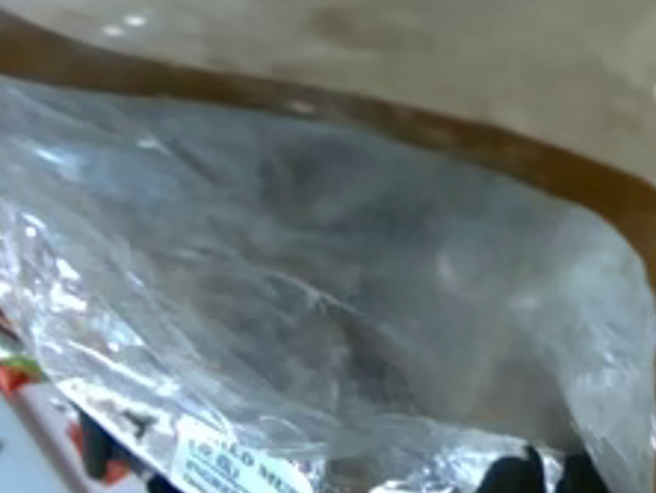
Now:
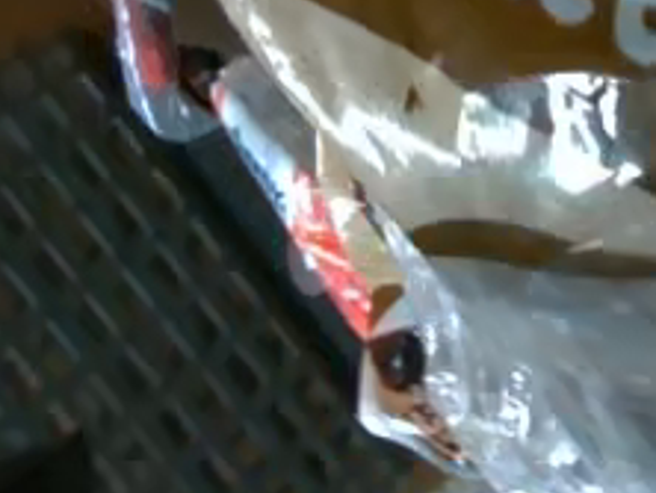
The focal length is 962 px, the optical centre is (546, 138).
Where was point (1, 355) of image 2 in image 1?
out of view
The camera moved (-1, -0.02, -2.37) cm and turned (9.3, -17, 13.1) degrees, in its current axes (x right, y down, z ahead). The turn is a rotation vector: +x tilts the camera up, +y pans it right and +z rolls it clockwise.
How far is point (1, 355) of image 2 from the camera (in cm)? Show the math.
In image 1: out of view, so can't triangulate
Estimated depth ≈ 49.7 cm
